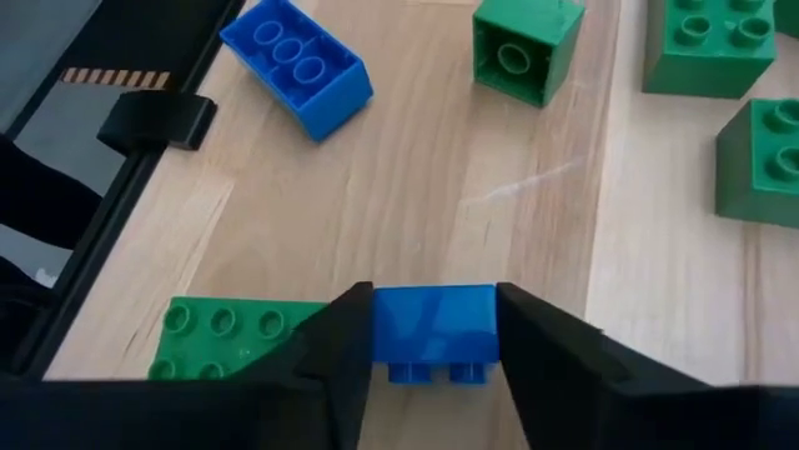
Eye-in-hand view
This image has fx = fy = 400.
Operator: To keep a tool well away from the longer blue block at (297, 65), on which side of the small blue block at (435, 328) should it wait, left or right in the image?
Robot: right
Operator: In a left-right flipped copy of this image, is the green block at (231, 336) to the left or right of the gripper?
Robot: right
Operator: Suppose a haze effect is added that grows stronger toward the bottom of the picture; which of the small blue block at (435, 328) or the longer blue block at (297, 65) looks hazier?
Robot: the small blue block
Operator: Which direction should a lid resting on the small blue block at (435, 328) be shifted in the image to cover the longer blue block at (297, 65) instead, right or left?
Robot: left
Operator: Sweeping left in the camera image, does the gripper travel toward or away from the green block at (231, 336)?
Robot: toward
